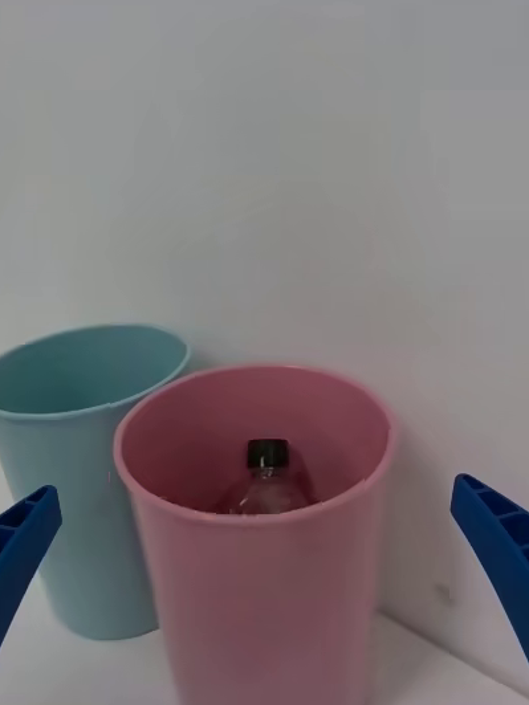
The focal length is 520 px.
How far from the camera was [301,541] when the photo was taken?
248mm

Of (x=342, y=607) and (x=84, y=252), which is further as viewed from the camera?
(x=84, y=252)

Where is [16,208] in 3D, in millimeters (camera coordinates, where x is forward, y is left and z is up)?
(597, 289, 168)

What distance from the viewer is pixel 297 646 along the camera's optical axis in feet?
0.927

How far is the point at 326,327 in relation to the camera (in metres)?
0.374

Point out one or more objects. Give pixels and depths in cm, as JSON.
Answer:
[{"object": "bottle", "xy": [267, 483], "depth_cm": 37.2}]

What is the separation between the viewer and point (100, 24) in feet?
1.336

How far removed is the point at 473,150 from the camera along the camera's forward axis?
0.891ft

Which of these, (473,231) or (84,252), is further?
(84,252)

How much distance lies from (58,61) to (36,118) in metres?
0.074

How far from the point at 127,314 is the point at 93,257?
7.0cm

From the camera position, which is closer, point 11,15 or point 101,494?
point 101,494

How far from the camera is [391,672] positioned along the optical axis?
0.393m

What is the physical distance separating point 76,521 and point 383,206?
0.300 m

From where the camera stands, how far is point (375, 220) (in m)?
0.320

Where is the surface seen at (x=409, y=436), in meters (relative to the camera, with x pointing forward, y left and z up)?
(0.363, -0.100, -0.058)

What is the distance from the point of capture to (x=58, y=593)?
1.368 ft

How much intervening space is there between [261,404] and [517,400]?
170 millimetres
